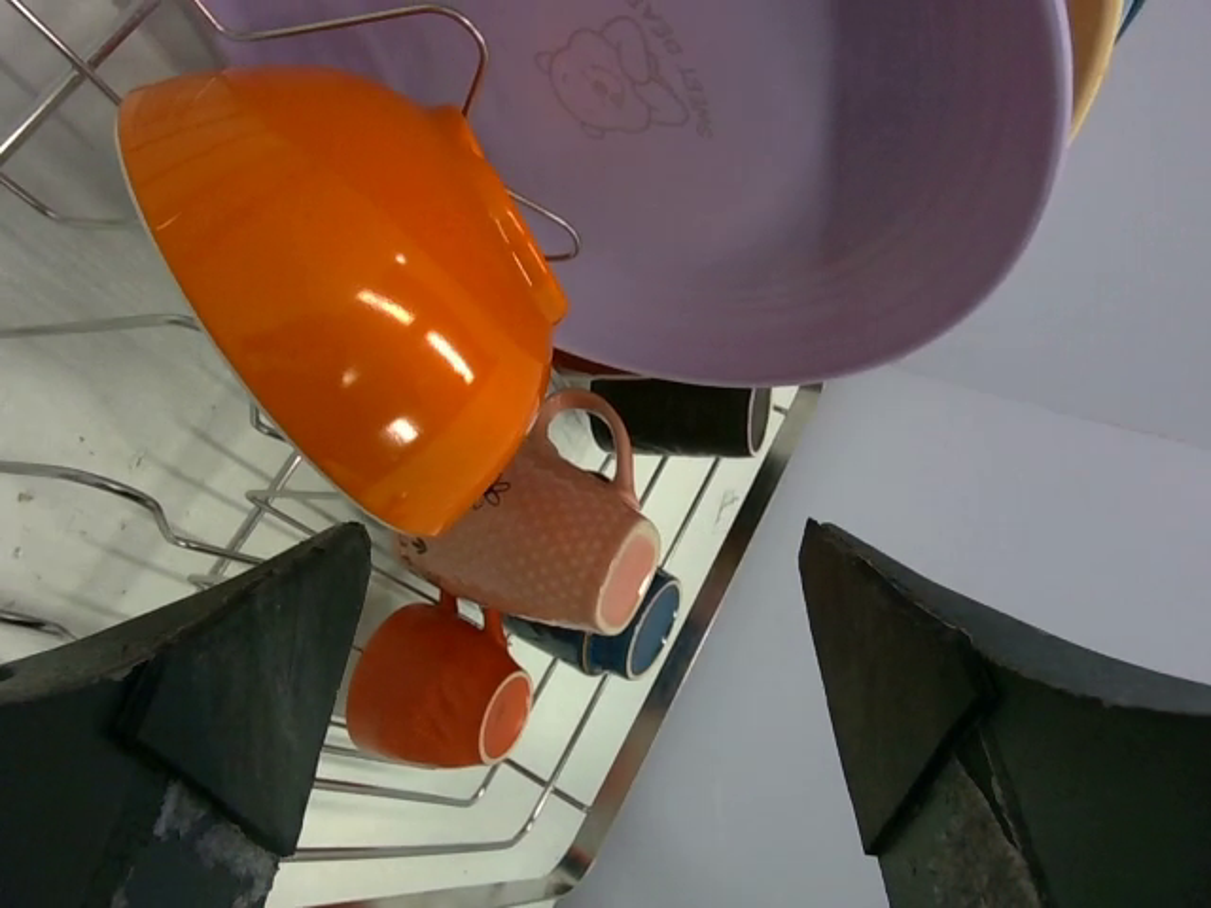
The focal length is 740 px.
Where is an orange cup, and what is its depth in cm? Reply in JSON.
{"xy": [439, 691], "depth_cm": 28.1}
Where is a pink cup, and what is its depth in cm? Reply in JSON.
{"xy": [557, 547], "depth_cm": 25.4}
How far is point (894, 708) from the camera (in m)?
0.10
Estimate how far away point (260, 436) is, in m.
0.25
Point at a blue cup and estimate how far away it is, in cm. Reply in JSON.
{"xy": [629, 653], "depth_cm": 31.9}
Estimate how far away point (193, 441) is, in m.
0.23
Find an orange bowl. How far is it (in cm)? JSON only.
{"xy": [333, 226], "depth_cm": 13.1}
